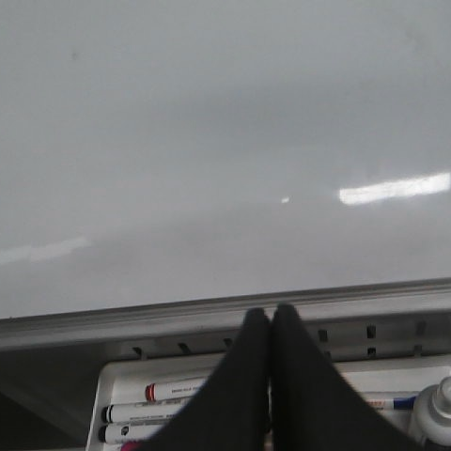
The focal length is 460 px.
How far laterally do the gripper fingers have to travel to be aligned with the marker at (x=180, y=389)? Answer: 3.1 in to the left
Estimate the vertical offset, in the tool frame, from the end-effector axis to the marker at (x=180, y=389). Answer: 8.2 in down
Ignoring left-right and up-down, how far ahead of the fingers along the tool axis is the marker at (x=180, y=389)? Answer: 8.7 in
